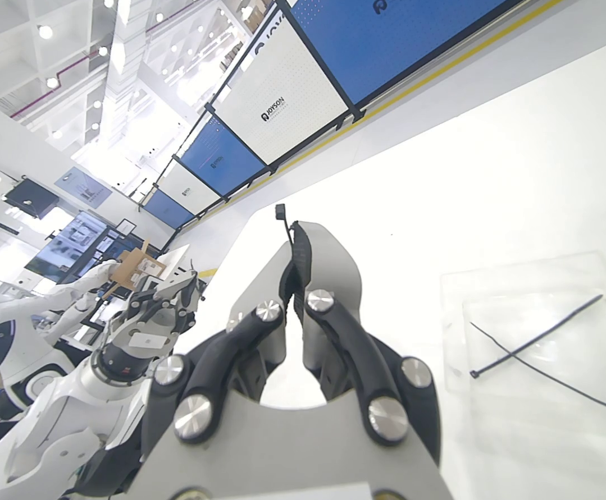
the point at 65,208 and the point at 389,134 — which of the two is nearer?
the point at 389,134

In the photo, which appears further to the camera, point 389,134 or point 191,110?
point 191,110

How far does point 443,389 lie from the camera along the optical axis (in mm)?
206

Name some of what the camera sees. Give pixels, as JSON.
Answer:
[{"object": "clear plastic bag", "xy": [531, 327]}, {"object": "black zip tie", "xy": [278, 211]}]

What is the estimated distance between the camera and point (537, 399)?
16.9 centimetres

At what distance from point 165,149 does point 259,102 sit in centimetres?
460.9

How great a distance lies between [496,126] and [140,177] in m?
7.100

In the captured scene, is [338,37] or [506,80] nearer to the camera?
[506,80]

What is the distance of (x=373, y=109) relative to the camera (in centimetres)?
213.7

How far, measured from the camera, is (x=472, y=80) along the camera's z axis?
1447 mm

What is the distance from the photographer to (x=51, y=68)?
4.517 metres

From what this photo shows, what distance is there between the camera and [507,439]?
167 mm

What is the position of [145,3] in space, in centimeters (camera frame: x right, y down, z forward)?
(-296.8, -465.4, 455.0)

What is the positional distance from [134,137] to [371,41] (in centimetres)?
590.8

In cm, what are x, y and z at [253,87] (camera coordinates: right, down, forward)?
(-47.4, -158.5, 240.7)

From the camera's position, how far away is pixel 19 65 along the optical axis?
4168mm

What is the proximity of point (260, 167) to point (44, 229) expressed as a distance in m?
4.206

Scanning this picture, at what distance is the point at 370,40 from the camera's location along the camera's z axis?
73.06 inches
